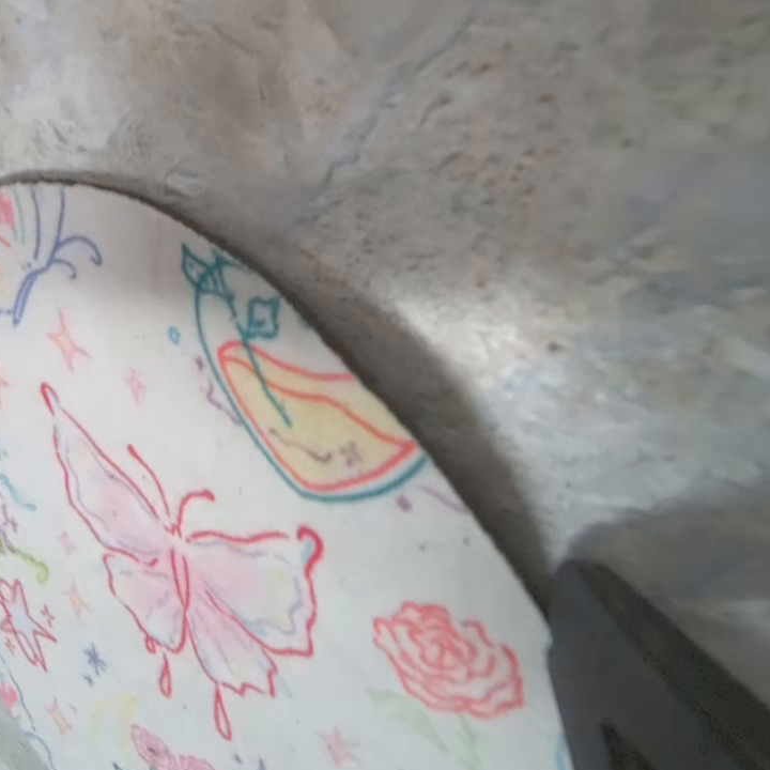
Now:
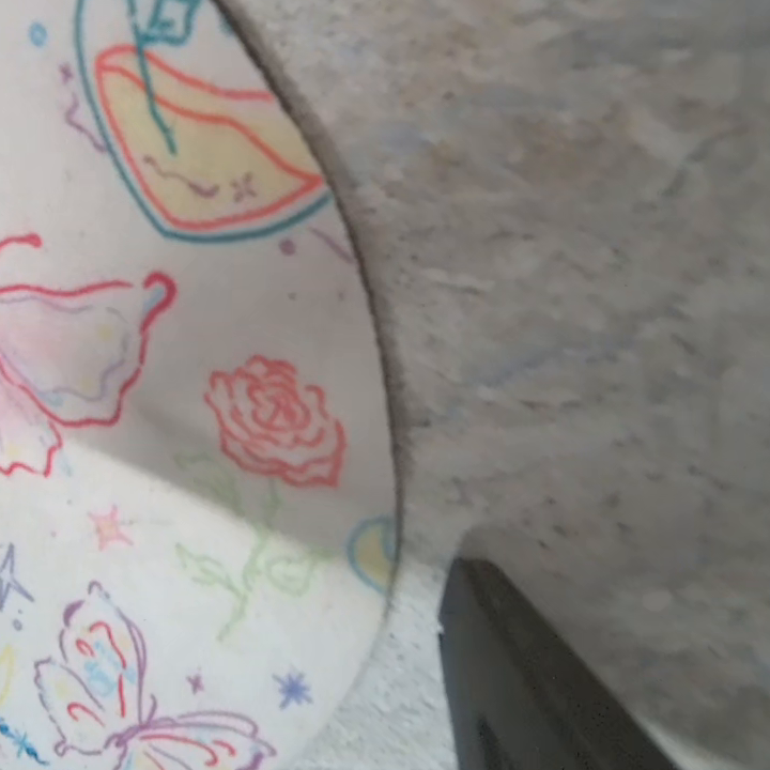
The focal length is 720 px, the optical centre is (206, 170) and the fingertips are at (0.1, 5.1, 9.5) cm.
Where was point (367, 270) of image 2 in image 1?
[501, 509]
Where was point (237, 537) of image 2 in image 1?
[448, 767]
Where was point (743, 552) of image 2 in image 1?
out of view
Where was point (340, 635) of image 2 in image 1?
out of view
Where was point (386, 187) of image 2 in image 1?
[523, 427]
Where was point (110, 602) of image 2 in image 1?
out of view
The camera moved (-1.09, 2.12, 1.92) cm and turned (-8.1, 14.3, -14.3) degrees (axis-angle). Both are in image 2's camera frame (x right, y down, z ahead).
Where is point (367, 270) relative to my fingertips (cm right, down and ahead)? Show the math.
Same point in image 1: (501, 509)
Lens distortion: small, but non-square pixels can throw off triangulation
Estimated depth ≈ 8.7 cm
Right of the camera = (x - centre x) × depth / focal length = (367 - 206) × 8.7 / 720 = 1.9 cm
Down from the camera = (y - centre y) × depth / focal length = (270 - 170) × 8.7 / 720 = 1.2 cm
Offset = (right, down, depth) - fingertips = (1.9, 1.2, 8.7) - (0.1, 5.1, 9.5) = (1.8, -3.9, -0.8) cm
If I closed now, would that point be between the fingertips? no
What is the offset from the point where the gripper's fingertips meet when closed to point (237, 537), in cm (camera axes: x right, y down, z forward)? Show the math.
Same point in image 1: (448, 767)
Lens distortion: small, but non-square pixels can throw off triangulation
Estimated depth ≈ 11.0 cm
Right of the camera ≈ 0.5 cm
Down from the camera ≈ 5.2 cm
Offset = (right, down, depth) - fingertips = (0.5, 5.2, 11.0) - (0.1, 5.1, 9.5) = (0.4, 0.1, 1.5) cm
If I closed now, would that point be between the fingertips? maybe
